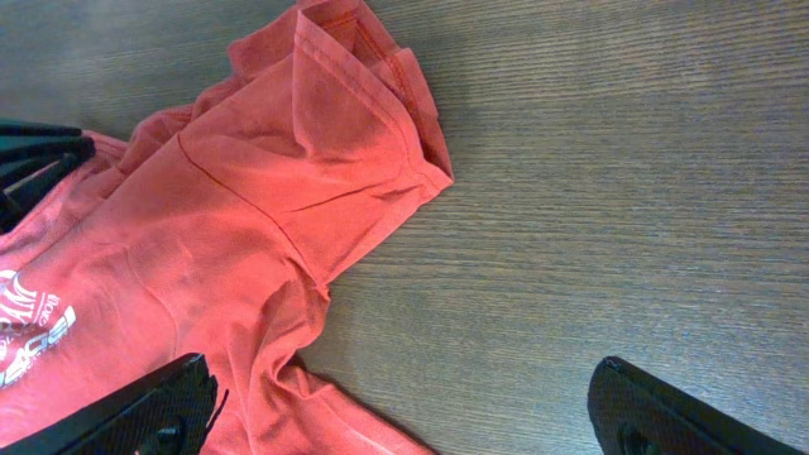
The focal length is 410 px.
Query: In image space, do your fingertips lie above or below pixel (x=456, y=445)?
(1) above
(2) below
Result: (1) above
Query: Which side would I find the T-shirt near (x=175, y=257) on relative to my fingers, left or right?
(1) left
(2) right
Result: (1) left
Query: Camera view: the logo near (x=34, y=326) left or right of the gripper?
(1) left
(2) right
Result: (1) left
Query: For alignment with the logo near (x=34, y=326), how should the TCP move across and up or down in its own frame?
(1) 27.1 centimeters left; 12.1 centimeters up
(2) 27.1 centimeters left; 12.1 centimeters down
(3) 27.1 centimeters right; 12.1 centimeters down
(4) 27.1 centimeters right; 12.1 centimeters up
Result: (2) 27.1 centimeters left; 12.1 centimeters down
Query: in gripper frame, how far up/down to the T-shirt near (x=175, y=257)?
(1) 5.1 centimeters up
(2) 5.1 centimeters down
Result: (2) 5.1 centimeters down
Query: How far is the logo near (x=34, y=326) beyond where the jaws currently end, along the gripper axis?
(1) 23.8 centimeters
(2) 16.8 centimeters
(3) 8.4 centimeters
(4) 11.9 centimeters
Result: (2) 16.8 centimeters
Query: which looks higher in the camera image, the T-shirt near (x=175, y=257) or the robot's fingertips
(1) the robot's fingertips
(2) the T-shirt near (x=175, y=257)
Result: (2) the T-shirt near (x=175, y=257)
